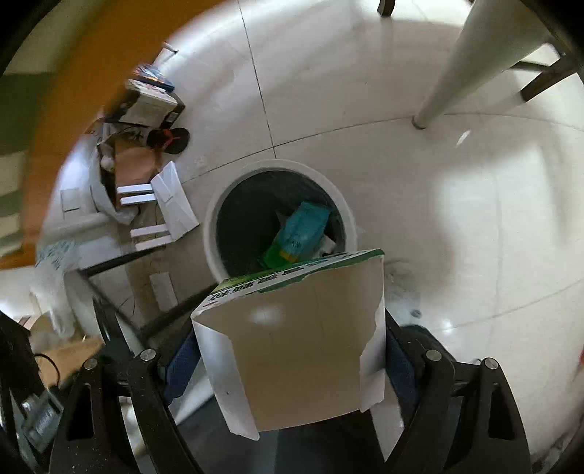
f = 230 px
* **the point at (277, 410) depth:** 8 cm
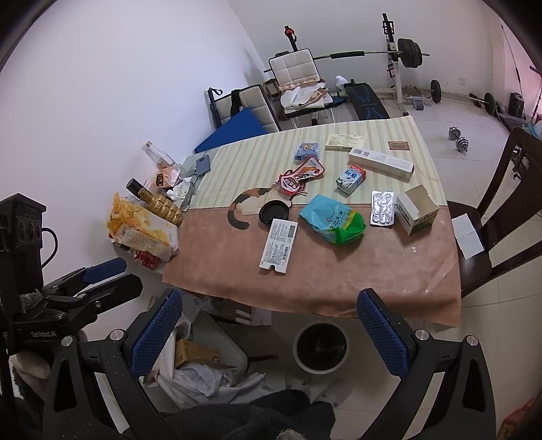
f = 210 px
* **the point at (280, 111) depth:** 176 cm
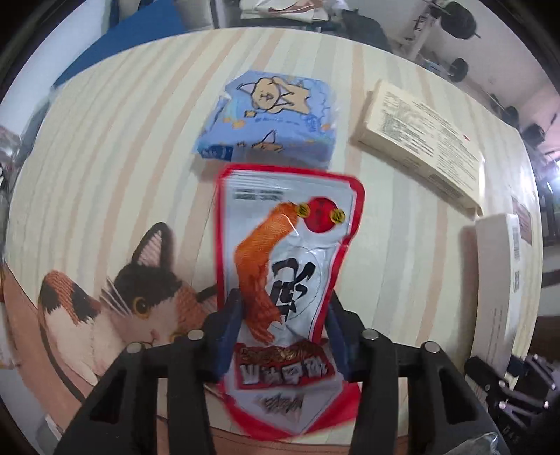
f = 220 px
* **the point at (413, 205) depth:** 19 cm
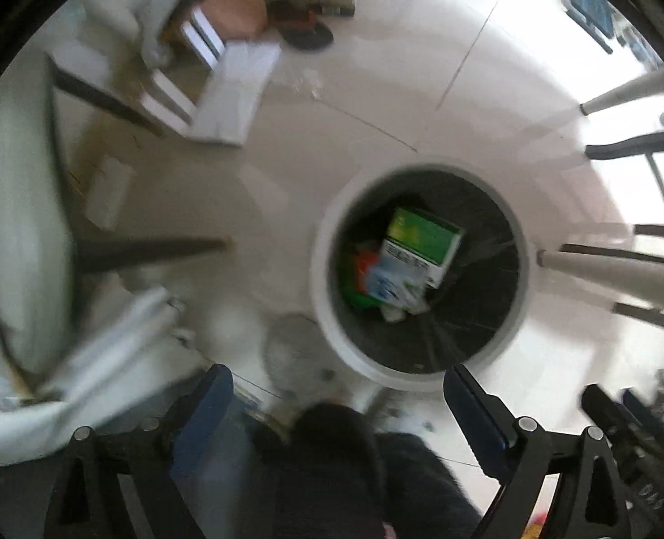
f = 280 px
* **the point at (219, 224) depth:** 54 cm
